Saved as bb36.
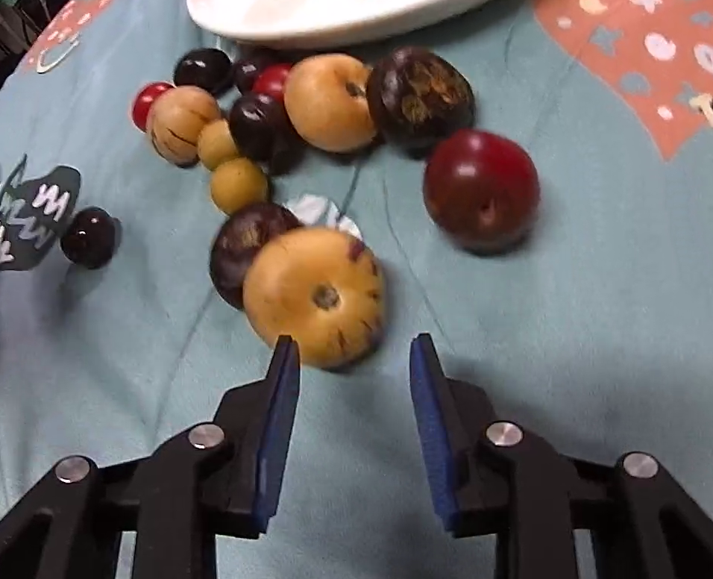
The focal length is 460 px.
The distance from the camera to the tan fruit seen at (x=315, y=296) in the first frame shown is 13.9 cm.
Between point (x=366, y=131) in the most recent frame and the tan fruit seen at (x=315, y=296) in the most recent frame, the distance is 7.6 cm.
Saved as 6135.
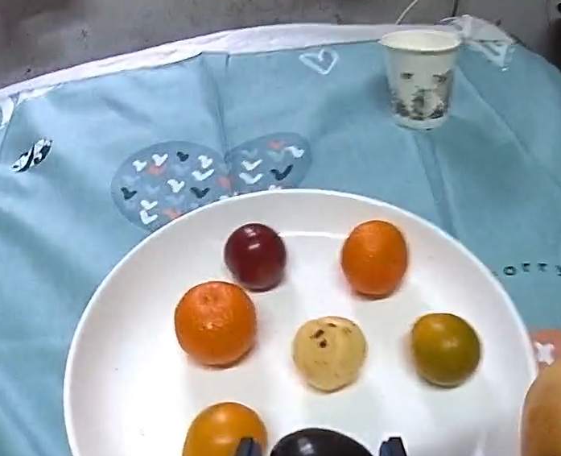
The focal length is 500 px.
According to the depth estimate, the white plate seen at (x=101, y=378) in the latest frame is 25.1 cm from the camera.
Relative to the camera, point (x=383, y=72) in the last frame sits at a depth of 51.4 cm.
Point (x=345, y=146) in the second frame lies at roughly 42.5 cm from the camera.
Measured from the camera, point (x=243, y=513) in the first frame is 6.9 cm away.
